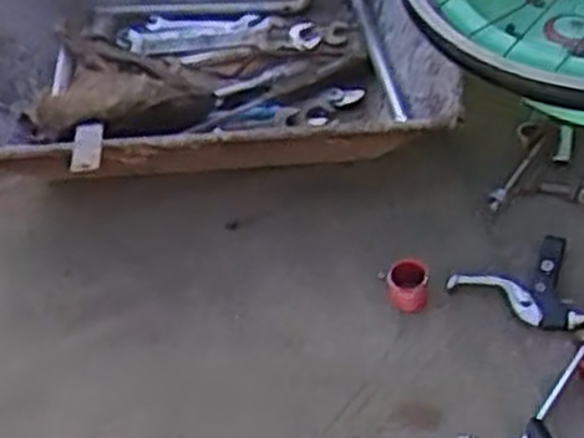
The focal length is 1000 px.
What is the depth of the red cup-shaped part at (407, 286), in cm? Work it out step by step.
Opposite edges: (407, 258), (407, 314)
Physical span ≈ 4.7 cm
Span in pixels = 314 − 258 = 56 px
Depth = focal length × physical span / span in pixels = 1000 × 4.7 / 56 = 83.9 cm
